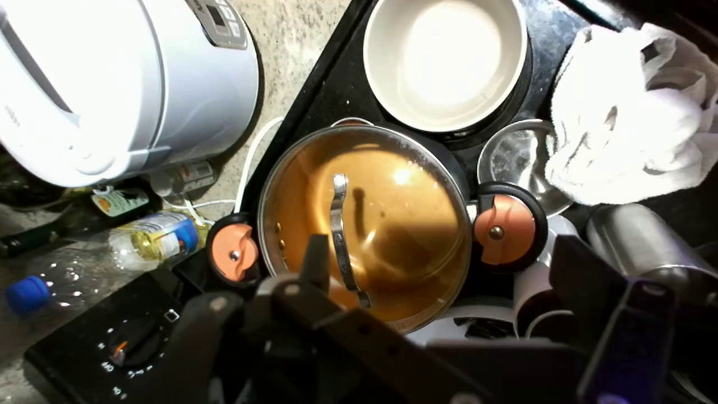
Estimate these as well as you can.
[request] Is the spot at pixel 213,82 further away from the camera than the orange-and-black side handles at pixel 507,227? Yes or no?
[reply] Yes
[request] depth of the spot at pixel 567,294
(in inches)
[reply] That's 5.8 inches.
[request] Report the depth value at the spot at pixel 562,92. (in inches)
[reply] About 14.8 inches.
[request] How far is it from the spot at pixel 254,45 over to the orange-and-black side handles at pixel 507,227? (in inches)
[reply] approx 17.6 inches
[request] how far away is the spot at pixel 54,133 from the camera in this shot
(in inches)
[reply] The depth is 17.7 inches.
